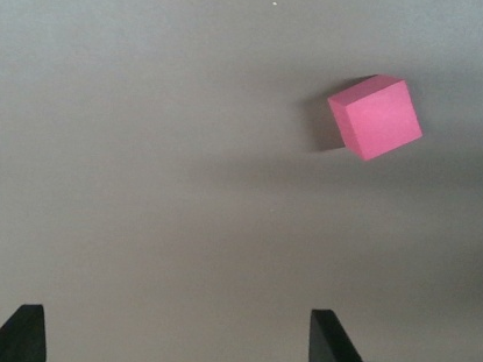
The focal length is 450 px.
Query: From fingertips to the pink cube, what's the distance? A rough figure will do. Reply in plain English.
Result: From the end effector fingertips to the pink cube it is 13 inches.
